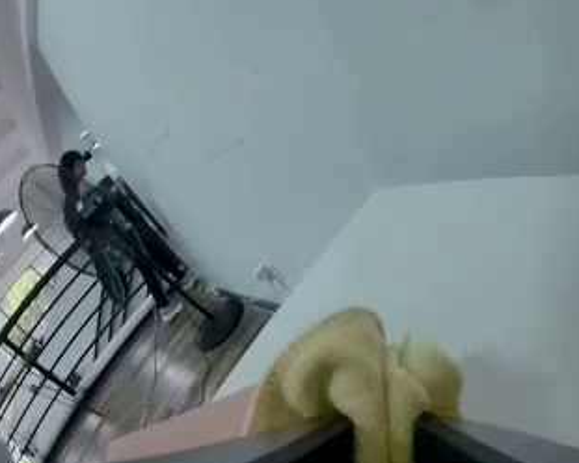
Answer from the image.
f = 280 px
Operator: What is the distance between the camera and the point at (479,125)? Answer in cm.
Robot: 33.0 centimetres
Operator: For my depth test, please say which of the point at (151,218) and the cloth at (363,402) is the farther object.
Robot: the point at (151,218)
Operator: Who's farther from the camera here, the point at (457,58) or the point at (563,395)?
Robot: the point at (457,58)
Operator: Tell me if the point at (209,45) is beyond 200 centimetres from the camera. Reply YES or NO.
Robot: NO
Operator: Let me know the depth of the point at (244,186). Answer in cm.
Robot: 90.4 centimetres
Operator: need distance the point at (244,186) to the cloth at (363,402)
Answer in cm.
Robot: 85.6 centimetres
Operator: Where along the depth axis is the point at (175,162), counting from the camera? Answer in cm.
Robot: 114.1 centimetres
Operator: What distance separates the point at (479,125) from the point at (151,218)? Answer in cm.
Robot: 207.3 centimetres
